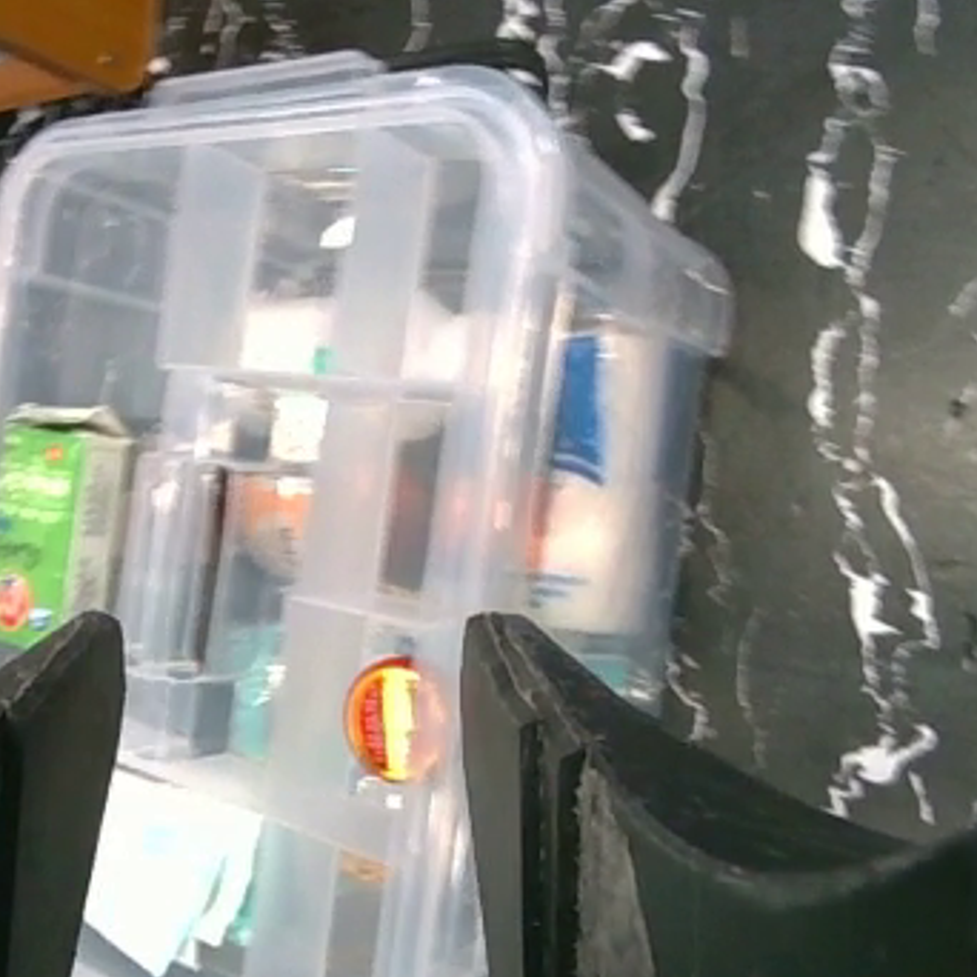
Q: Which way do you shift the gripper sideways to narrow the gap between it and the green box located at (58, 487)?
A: Left.
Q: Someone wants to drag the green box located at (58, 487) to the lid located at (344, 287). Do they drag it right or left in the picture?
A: Right.
